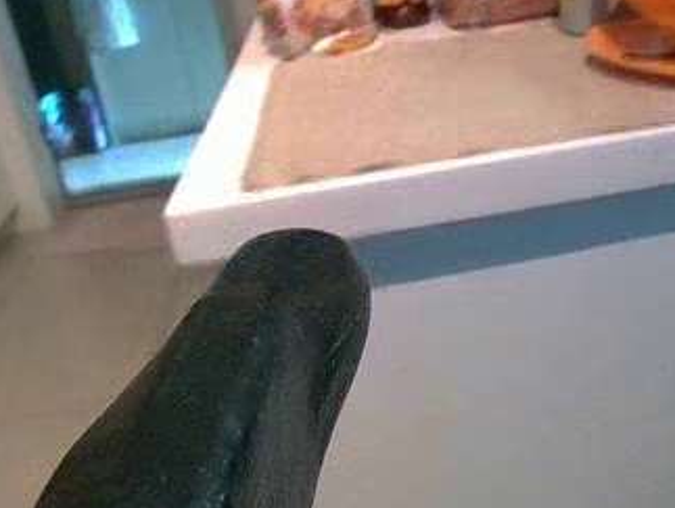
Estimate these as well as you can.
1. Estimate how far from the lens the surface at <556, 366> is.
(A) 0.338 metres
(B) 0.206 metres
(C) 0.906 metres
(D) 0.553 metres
D
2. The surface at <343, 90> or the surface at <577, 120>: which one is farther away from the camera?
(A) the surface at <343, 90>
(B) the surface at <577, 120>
A
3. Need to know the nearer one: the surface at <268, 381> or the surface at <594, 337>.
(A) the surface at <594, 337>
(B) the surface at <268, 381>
B
